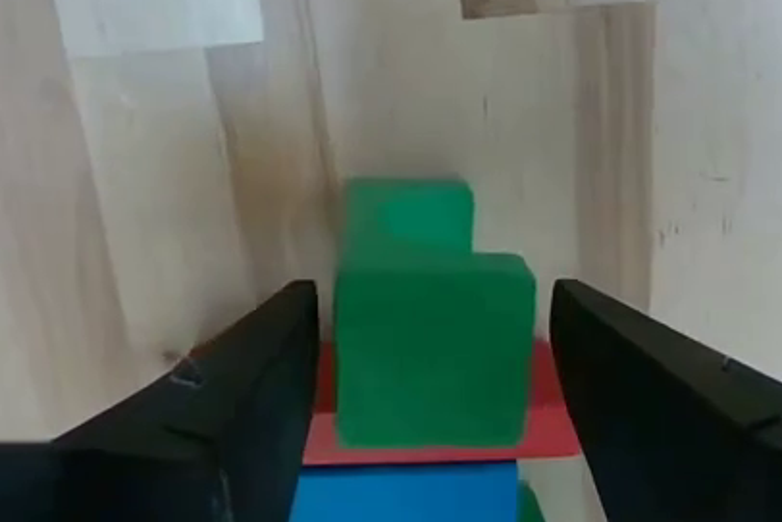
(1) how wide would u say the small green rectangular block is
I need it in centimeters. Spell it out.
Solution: three centimetres
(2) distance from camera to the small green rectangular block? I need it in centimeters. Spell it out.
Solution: nine centimetres
